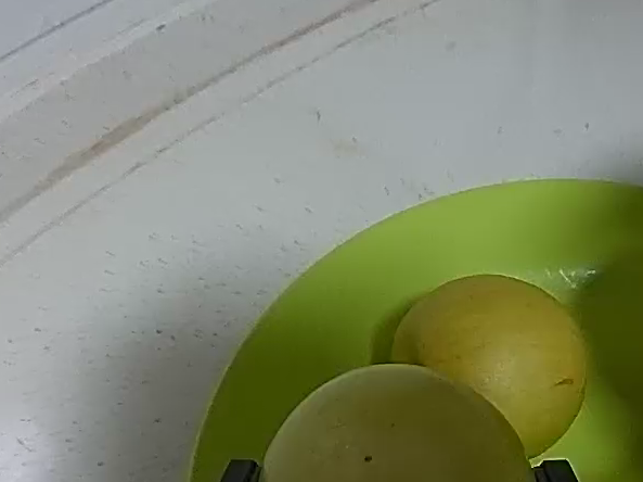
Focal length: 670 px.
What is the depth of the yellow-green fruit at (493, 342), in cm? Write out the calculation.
Physical span ~ 4.5 cm
Opposite edges: (428, 295), (580, 404)
Span in pixels = sqrt((580 - 428)**2 + (404 - 295)**2) = 187 px
Depth = focal length * physical span / span in pixels = 670 * 4.5 / 187 = 16.1 cm
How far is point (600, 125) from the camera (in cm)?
28.1
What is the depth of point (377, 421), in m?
0.095
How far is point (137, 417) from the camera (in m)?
0.197
